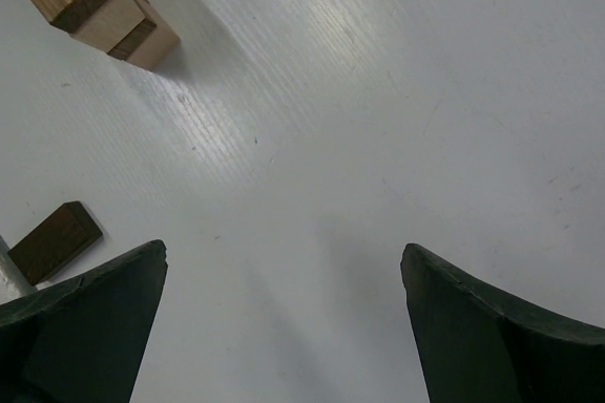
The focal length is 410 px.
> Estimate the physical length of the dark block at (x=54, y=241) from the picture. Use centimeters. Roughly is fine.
Looks like 6 centimeters.
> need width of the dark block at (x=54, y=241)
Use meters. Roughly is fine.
0.03 meters, roughly.
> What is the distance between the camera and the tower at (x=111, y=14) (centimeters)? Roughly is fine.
Maybe 20 centimeters.
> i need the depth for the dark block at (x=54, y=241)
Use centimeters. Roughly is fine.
It's about 27 centimeters away.
